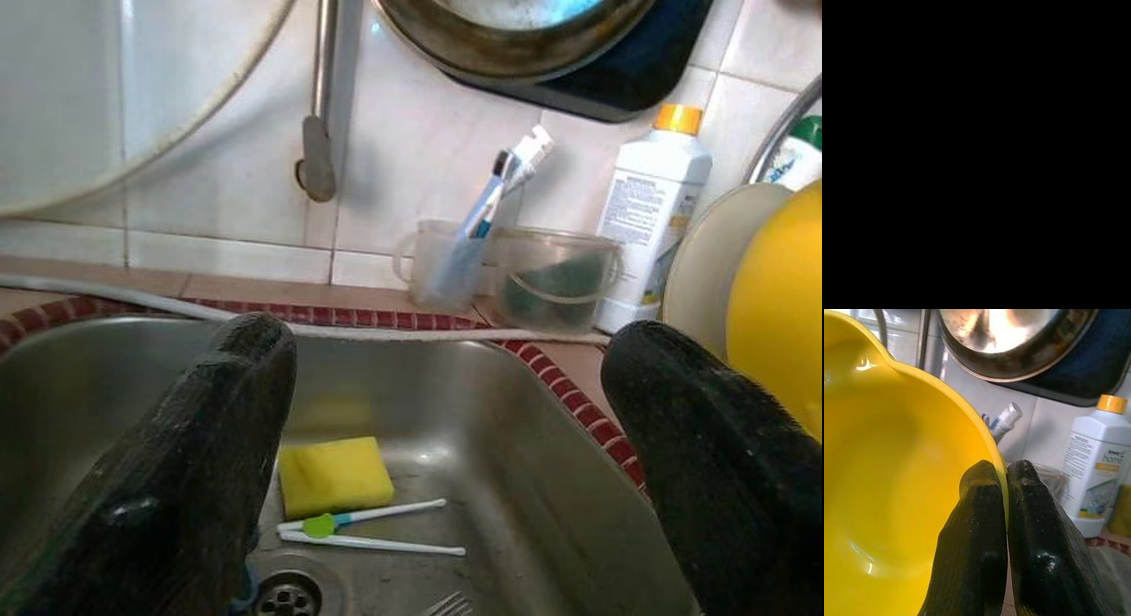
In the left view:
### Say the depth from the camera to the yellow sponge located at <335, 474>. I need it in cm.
45.8cm.

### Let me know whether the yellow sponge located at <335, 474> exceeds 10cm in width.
No.

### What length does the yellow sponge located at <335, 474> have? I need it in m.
0.095m.

